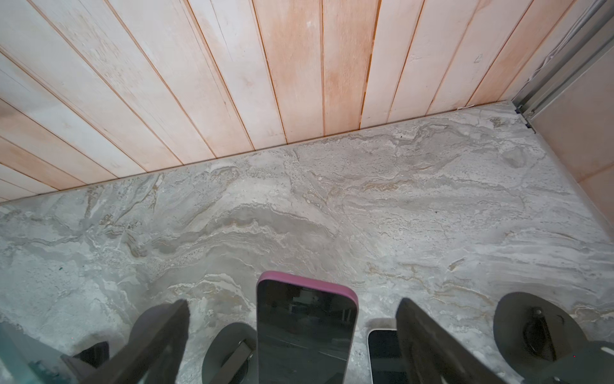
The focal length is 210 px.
(1) How far apart are the jaw tips and the pink-edged phone at <305, 309>?
Solution: 2.4 inches
